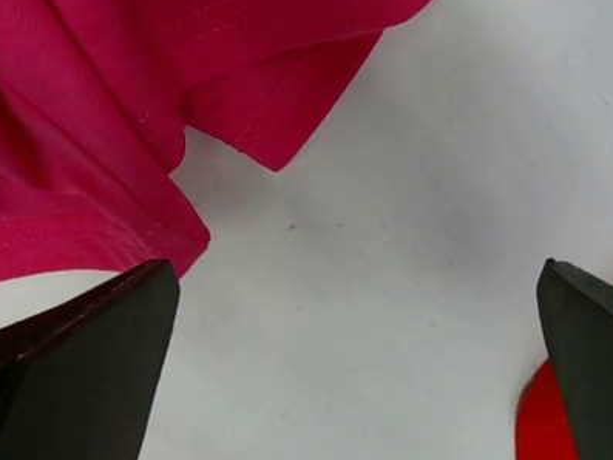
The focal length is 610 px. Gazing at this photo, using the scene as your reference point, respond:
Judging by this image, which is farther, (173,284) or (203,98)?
(203,98)

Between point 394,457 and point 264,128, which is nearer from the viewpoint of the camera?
point 264,128

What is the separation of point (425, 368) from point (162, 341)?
0.481 ft

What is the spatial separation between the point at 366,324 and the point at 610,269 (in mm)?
104

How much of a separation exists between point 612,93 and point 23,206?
0.634ft

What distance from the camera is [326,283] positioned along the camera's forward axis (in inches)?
9.20

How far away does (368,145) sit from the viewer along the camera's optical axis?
206 mm

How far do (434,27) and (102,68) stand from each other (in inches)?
4.00

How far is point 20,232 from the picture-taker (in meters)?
0.205

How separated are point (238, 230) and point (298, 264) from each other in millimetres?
26

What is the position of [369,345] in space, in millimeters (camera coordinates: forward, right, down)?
(252, 26, 47)

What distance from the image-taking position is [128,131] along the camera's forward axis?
153mm

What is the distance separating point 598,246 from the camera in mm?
238

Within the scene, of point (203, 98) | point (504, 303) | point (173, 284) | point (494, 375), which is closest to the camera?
point (173, 284)

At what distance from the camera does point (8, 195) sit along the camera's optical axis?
0.169 m

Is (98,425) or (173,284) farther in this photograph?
(173,284)

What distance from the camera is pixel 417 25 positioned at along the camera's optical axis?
0.186 meters

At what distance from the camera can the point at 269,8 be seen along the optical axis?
0.162m

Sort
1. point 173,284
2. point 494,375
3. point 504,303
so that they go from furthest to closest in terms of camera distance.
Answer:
point 494,375, point 504,303, point 173,284

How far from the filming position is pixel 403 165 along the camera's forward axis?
21.1 cm

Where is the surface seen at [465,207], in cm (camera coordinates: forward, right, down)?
(22.3, 5.9, -0.8)

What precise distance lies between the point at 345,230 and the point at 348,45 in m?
0.070

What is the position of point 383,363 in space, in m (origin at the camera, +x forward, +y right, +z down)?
(0.258, 0.033, 0.056)
